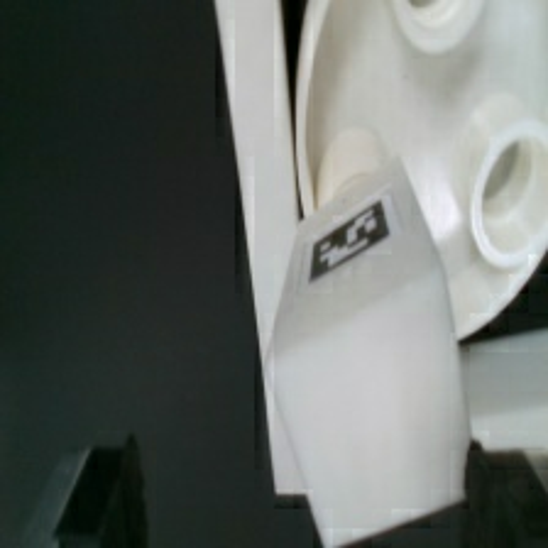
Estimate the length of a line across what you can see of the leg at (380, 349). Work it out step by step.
Actual span ≈ 3.7 cm
Endpoints: (269, 380), (453, 330)
Apparent span = √((453 − 269)² + (380 − 330)²) = 191 px
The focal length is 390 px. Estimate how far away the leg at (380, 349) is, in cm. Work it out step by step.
Depth = focal length × actual span / apparent span = 390 × 3.7 / 191 = 7.6 cm
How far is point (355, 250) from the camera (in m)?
0.094
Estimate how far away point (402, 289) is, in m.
0.074
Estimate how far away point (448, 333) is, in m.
0.075
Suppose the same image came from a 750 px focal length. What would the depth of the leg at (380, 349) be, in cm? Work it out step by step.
Depth = focal length × actual span / apparent span = 750 × 3.7 / 191 = 14.5 cm
